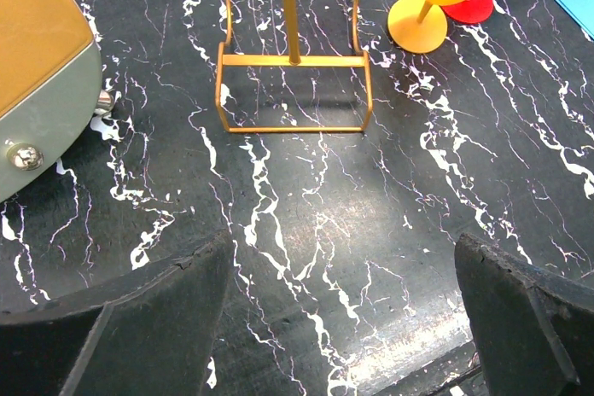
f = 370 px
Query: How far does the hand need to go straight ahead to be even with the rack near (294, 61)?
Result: 25.8 cm.
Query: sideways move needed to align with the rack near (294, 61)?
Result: 5.2 cm to the left.
